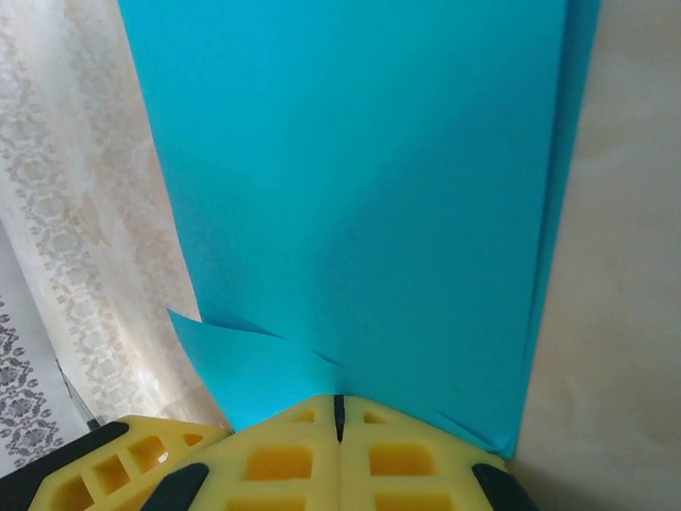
[request] What's the front-to-back distance from the spot at pixel x=203, y=336 to the spot at pixel x=113, y=261, relative to the camera? Tell me briefly.
[reply] Roughly 0.061 m farther from the camera.
[request] What's the front-to-back distance from the spot at pixel x=522, y=432 to the spot at pixel x=115, y=281, relative to the camera? Tell me briefly.
[reply] Roughly 0.154 m farther from the camera.
[request] What's the front-to-back distance from the spot at pixel x=270, y=26 to the spot at pixel x=239, y=171, relative to the camera? Tell me briefly.
[reply] Roughly 0.023 m farther from the camera.
[request] How far is the spot at pixel x=485, y=385 from me, looking through this camera? Tell me briefly.
[reply] Roughly 0.065 m from the viewpoint.
